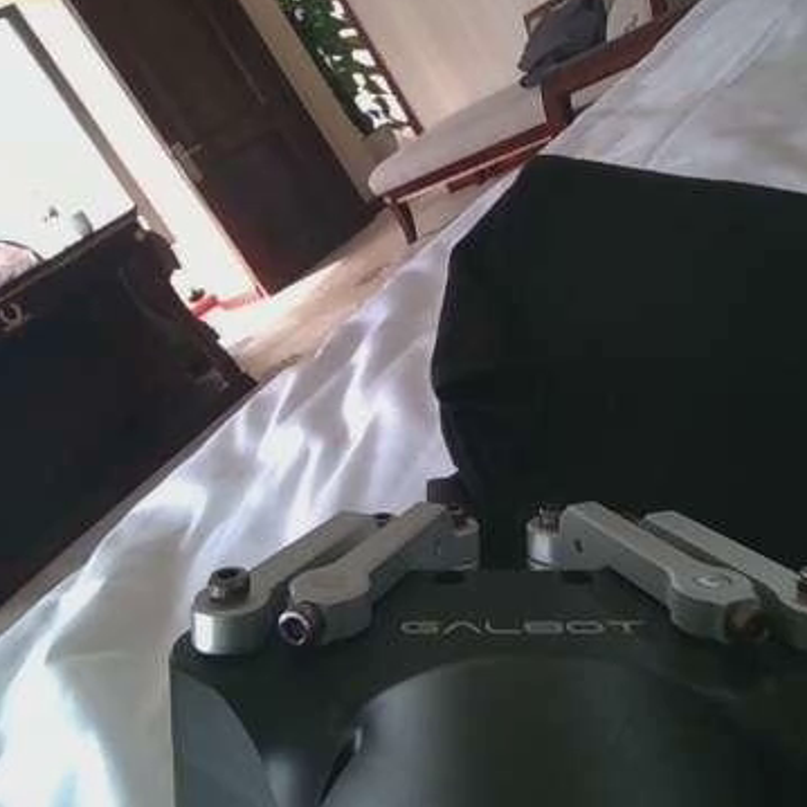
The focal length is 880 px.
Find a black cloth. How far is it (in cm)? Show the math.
Position in the image: (576, 25)
Edge pixels: (517, 65), (605, 6)
Size in the image = √((605 − 517)² + (65 − 6)²) = 106 px
True size ≈ 40.7 cm
Distance from the camera = focal length × true size / size in the image = 880 × 40.7 / 106 = 337.9 cm
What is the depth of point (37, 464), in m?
2.792
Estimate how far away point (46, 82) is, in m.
4.855
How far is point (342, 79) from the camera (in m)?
5.356
